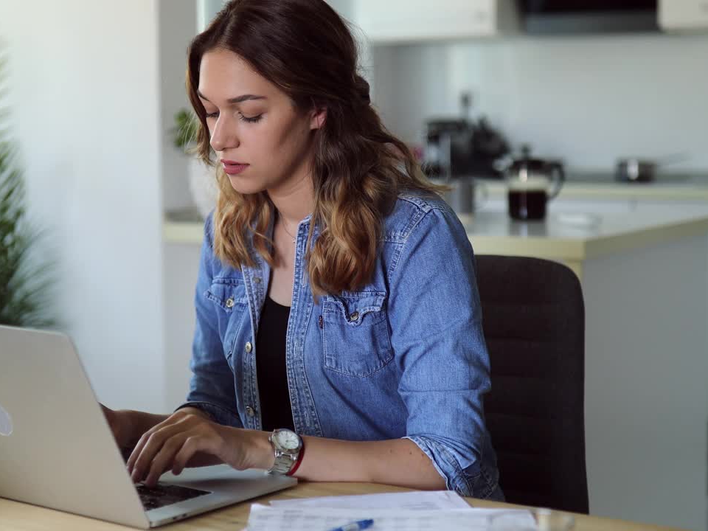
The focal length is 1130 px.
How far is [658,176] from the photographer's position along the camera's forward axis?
4.76m

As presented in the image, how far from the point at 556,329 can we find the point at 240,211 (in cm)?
49

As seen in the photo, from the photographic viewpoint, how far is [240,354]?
1.61 metres

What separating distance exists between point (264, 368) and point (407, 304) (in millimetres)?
265

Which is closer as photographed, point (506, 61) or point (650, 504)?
point (650, 504)

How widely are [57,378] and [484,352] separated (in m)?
0.58

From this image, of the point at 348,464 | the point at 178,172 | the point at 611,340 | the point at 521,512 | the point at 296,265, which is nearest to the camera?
the point at 521,512

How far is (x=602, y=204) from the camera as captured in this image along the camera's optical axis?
445cm

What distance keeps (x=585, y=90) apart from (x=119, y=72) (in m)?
2.40

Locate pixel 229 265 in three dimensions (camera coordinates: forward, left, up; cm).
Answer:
(164, 18, 0)

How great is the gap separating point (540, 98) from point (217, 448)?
4.13 m

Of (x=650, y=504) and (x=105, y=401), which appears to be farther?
(x=105, y=401)

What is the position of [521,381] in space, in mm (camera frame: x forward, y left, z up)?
(1652, -243, -169)

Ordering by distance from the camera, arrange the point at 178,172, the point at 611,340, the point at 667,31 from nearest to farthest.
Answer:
the point at 611,340 → the point at 178,172 → the point at 667,31

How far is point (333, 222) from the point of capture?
1503 millimetres

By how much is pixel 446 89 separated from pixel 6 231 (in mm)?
2591

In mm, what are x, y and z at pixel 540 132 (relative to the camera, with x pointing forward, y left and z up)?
(5147, -846, 602)

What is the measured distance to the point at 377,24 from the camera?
5.08 metres

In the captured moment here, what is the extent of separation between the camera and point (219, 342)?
1680 millimetres

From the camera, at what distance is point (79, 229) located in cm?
350

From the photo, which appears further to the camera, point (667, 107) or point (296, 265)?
point (667, 107)

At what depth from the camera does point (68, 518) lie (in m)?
1.12

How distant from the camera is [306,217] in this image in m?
1.59
